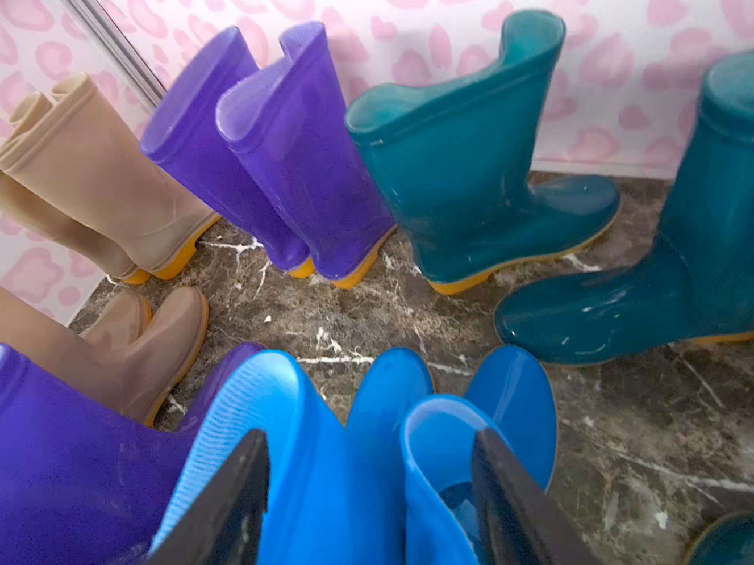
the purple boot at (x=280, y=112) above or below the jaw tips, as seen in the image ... Above.
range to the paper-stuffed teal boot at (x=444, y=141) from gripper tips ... 219 millimetres.
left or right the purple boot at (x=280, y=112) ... Left.
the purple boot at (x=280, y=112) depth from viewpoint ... 327 millimetres.
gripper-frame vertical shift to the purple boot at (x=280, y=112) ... Up 27 millimetres.
